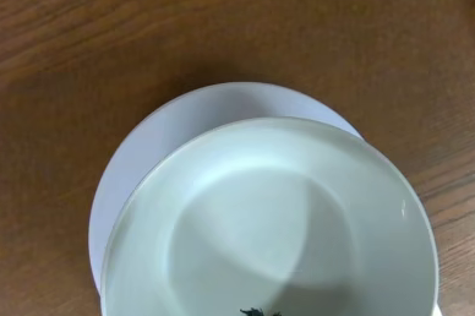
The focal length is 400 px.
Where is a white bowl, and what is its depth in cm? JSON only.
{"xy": [273, 223], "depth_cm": 18.5}
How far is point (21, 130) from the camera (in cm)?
20.4
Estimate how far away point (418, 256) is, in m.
0.154
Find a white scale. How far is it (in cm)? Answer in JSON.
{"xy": [224, 103], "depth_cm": 18.0}
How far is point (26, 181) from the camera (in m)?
0.206
